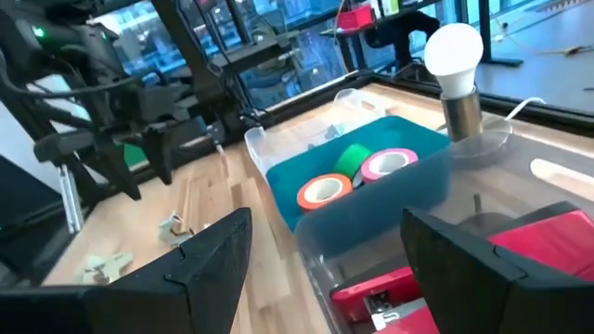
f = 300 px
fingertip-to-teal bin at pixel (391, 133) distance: 31.2 cm.
